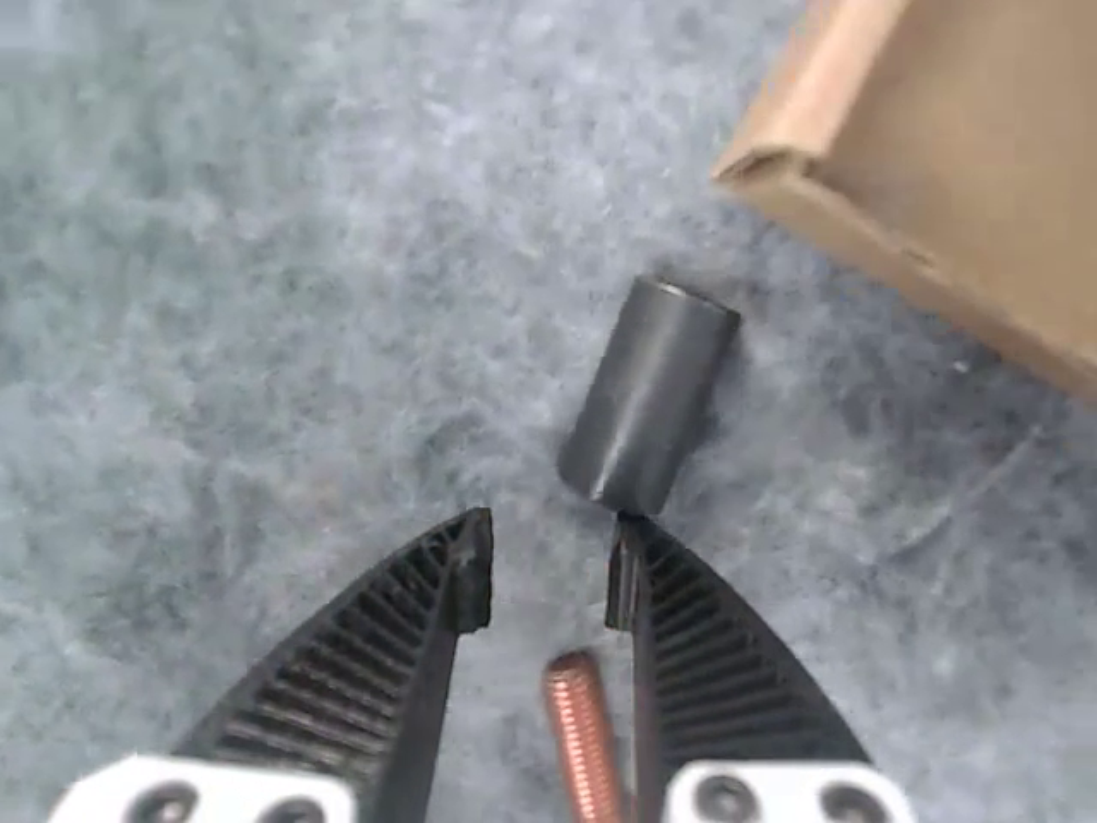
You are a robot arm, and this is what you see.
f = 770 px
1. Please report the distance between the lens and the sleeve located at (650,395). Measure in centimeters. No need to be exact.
13 centimeters from the camera.
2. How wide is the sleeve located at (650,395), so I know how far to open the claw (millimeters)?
Looks like 20 millimeters.
